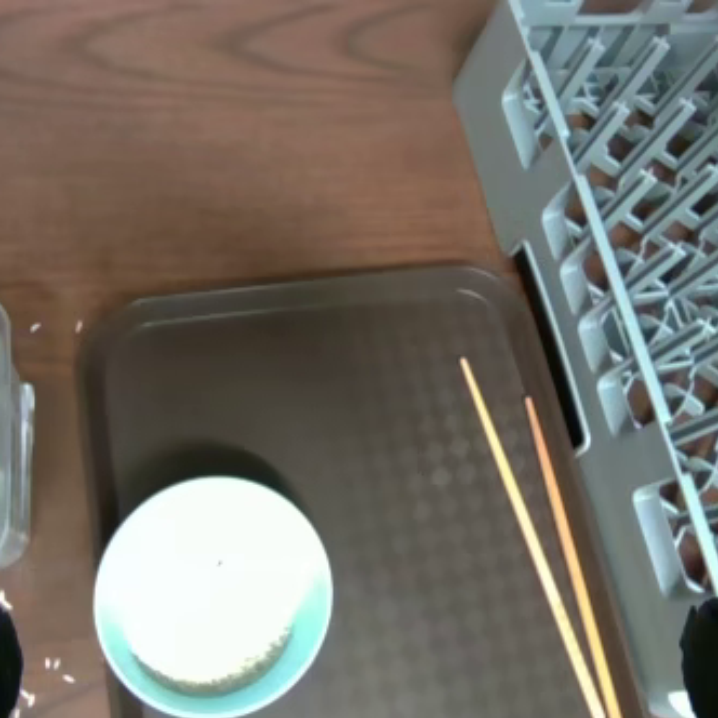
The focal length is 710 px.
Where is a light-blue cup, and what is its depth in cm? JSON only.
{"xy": [234, 703], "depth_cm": 35.2}
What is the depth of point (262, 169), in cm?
49.9
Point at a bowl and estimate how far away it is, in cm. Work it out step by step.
Location: (154, 543)
Endpoints: (96, 597), (331, 597)
Size in the image = 331 - 96 = 235 px
True size ≈ 11.9 cm
Distance from the camera = focal length * true size / size in the image = 710 * 11.9 / 235 = 36.0 cm
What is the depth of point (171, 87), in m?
0.507
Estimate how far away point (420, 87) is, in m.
0.549
